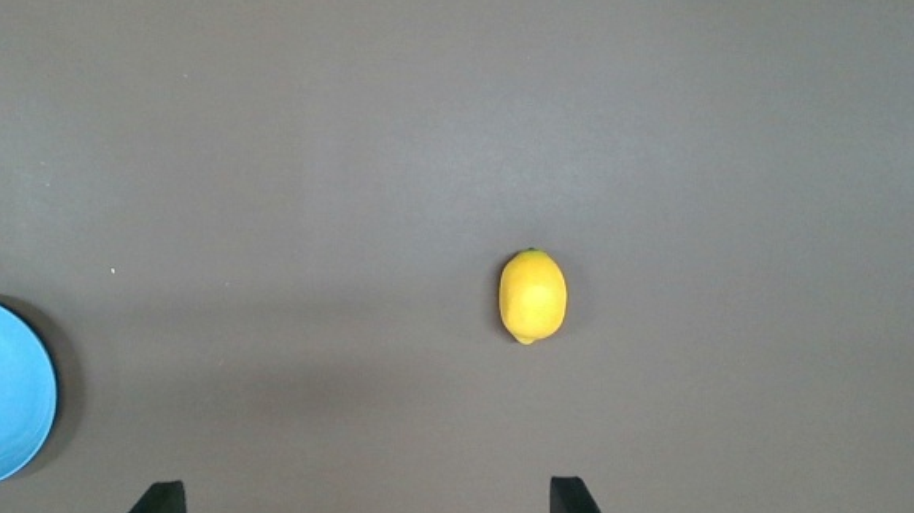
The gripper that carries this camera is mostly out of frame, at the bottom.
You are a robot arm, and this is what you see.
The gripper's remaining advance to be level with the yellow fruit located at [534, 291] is 0.410 metres.
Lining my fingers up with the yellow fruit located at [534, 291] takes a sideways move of 0.132 metres right.
